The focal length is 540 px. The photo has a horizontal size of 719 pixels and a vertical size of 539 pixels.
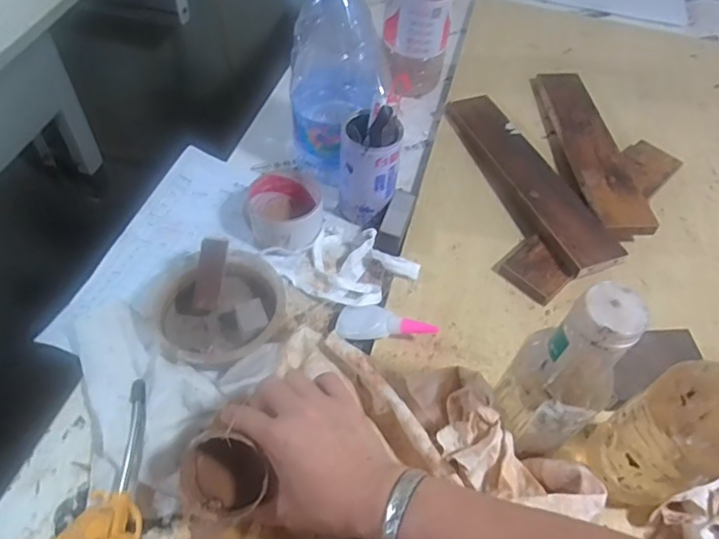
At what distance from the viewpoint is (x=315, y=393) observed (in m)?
0.411

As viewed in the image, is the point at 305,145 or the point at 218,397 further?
the point at 305,145

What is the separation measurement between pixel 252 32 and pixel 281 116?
0.759 m

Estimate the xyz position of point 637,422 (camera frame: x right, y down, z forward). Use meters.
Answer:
(0.199, 0.110, 0.387)

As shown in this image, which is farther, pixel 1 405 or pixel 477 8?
pixel 1 405

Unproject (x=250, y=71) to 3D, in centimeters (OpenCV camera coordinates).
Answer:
(-28.6, -52.3, 142.6)

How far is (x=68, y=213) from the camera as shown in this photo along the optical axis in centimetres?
181.1

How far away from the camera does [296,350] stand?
50.3cm

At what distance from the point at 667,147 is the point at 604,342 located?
54.0 cm

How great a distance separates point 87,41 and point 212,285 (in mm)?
1241

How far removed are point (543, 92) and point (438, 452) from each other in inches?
22.64

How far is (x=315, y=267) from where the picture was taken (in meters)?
0.593

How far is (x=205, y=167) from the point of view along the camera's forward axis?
679mm

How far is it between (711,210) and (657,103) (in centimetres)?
21.5

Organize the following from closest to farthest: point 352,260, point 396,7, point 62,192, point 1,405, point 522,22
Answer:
point 352,260
point 396,7
point 522,22
point 1,405
point 62,192

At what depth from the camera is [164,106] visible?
5.283ft

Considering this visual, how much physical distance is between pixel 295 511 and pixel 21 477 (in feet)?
0.814

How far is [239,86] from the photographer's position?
1475 mm

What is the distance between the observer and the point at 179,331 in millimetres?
534

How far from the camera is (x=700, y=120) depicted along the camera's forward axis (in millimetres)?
780

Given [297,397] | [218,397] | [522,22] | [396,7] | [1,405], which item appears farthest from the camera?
[1,405]

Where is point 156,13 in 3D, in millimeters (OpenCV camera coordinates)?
(-488, -616, 1300)

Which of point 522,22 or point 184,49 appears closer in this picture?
point 522,22
